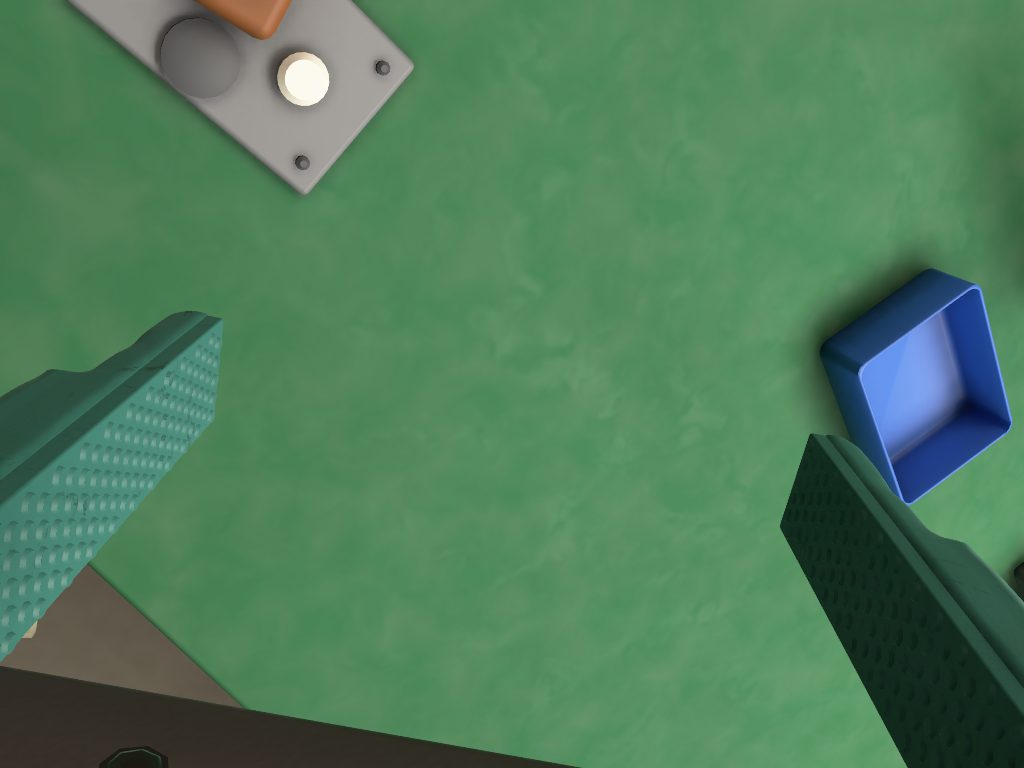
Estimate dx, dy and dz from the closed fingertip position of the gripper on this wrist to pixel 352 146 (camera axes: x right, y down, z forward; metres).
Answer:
(-0.093, -0.148, 0.344)

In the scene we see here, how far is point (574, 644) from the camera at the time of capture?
30.56 inches

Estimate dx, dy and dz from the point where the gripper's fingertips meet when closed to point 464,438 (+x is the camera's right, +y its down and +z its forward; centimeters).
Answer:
(-3.3, 2.9, 45.1)

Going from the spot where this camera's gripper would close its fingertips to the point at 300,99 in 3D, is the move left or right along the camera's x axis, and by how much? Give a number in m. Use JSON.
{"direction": "left", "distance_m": 0.115}

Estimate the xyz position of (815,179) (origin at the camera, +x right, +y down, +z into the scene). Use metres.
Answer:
(0.220, -0.148, 0.683)

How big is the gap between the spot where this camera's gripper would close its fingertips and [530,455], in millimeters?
480

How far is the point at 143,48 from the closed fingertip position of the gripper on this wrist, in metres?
0.382

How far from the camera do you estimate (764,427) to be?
760 millimetres

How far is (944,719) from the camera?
0.134 meters

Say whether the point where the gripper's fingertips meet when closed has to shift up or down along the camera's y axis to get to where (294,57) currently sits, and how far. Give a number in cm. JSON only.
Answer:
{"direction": "up", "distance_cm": 18.4}

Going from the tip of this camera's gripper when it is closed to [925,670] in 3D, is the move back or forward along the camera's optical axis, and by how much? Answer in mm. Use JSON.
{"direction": "back", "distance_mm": 66}

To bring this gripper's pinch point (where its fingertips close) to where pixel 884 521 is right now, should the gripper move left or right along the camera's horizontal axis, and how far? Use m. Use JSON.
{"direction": "right", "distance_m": 0.066}

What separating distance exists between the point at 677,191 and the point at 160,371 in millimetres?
525

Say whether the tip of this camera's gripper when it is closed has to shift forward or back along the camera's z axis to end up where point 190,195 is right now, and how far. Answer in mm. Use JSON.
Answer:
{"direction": "forward", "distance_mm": 322}

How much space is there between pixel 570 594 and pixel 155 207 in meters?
0.427

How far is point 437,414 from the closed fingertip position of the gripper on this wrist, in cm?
43.9

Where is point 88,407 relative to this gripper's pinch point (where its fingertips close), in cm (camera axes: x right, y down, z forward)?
(-6.5, -0.6, -6.2)

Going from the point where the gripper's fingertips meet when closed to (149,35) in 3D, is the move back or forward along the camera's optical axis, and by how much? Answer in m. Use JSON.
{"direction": "forward", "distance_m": 0.276}

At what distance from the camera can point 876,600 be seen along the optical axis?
160 millimetres

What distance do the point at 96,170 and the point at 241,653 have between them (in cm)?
34.2
